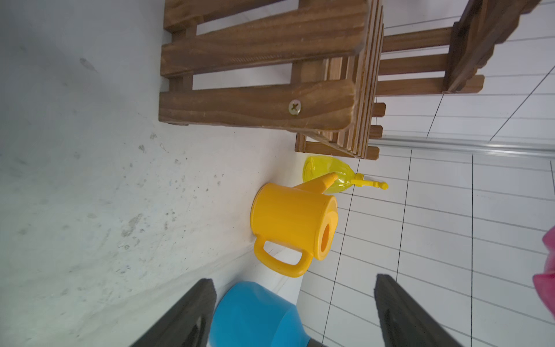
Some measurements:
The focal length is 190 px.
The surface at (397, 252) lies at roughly 22.8 inches from the camera.
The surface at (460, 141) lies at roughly 23.5 inches from the camera.
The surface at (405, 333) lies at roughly 2.7 inches from the camera.
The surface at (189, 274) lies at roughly 8.8 inches from the camera.
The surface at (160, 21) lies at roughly 6.3 inches from the camera.
